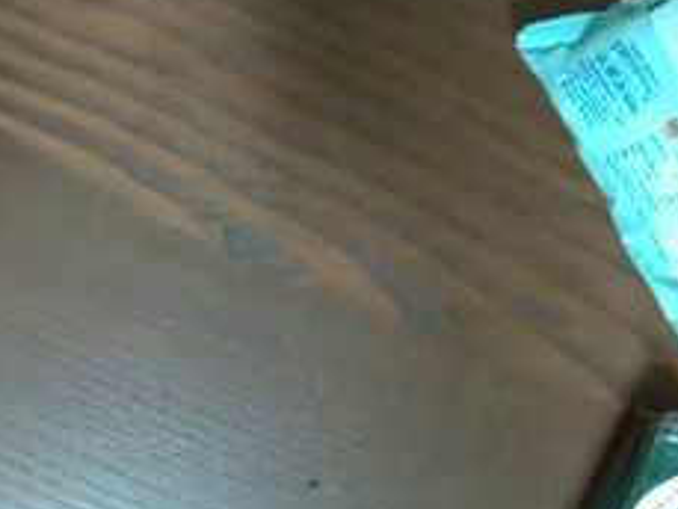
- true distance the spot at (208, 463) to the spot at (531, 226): 0.121 meters.
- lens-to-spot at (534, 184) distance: 0.301 meters.
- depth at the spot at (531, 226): 0.301 meters.
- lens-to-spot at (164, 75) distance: 0.296 meters.
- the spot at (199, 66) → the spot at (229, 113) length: 0.018 meters.
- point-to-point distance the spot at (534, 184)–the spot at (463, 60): 0.045 meters.
